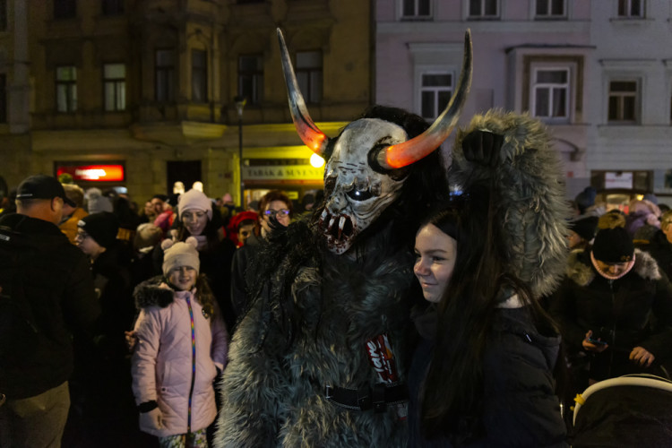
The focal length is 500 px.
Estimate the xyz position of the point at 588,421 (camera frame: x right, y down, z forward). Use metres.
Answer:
(0.83, 0.65, 1.63)

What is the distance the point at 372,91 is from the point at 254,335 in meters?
14.0

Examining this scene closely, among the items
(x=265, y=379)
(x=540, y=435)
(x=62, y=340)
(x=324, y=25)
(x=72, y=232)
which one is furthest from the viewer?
(x=324, y=25)

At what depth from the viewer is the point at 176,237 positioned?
4.27 m

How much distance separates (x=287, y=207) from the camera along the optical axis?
4551 millimetres

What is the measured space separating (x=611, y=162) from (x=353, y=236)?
49.2 ft

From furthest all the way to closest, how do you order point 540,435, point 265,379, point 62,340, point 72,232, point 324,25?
point 324,25 → point 72,232 → point 62,340 → point 265,379 → point 540,435

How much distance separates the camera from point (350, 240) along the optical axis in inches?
70.6

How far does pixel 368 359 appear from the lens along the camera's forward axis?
1720mm

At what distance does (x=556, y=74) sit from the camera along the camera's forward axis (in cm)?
1435

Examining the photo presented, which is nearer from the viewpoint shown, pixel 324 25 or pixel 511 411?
pixel 511 411

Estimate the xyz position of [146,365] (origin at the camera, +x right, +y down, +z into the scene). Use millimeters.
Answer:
(-1206, 898, 3166)

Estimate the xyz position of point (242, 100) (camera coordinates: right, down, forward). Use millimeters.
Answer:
(-2473, -3254, 13141)

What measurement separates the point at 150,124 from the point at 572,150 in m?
12.6

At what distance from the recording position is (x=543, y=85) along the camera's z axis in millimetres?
14367

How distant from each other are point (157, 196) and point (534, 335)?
300 inches

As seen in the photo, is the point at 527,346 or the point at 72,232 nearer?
the point at 527,346

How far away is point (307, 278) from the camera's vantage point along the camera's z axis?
182 cm

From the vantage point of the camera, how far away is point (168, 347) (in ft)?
10.7

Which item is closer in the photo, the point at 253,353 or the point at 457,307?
the point at 457,307

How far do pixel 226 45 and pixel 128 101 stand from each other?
12.0 ft

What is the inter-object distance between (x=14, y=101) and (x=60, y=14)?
3162mm

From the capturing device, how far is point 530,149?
1.53 m
